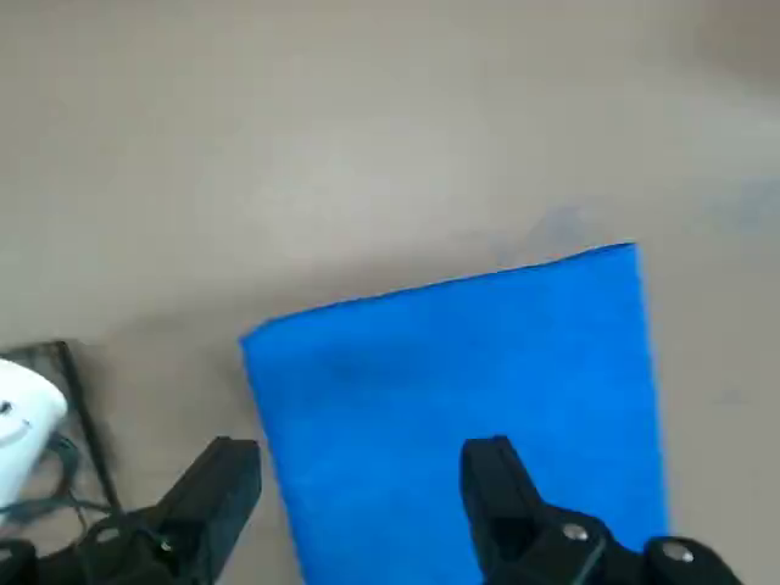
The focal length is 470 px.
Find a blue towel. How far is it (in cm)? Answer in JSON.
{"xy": [374, 389], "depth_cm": 44.2}
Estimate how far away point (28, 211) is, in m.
0.40
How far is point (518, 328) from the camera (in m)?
0.45
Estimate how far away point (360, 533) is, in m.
0.46
